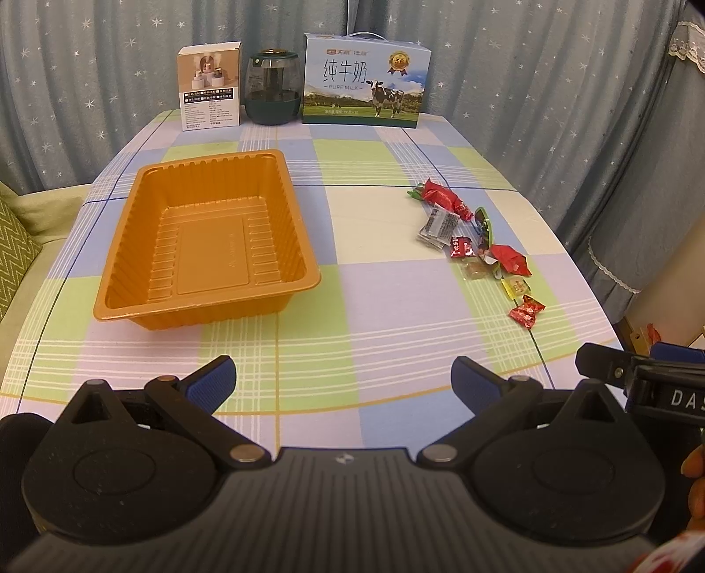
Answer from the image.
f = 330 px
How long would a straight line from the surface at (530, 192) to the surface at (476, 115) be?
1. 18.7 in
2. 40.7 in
1.
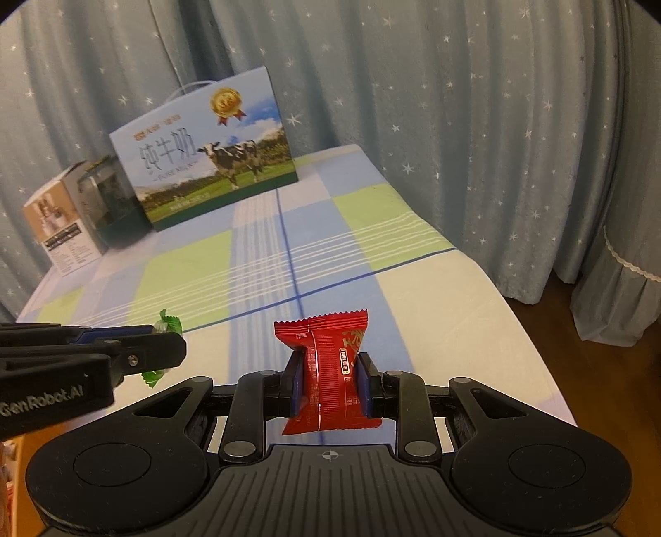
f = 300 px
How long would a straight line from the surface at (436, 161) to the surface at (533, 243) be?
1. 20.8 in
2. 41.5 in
1.
